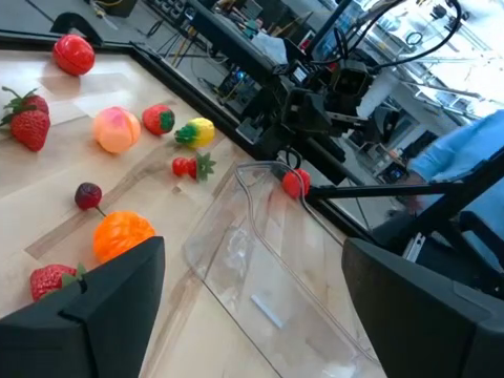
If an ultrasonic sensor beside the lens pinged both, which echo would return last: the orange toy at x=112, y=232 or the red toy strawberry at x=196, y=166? The red toy strawberry
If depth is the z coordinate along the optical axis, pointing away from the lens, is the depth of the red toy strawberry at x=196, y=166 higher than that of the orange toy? Yes
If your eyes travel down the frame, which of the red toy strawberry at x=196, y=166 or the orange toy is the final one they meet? The orange toy
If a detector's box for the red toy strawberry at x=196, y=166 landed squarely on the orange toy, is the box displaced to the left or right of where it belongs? Left
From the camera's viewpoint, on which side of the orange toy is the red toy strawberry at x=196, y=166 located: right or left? Right
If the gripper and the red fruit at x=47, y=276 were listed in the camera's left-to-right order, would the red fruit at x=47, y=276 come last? No
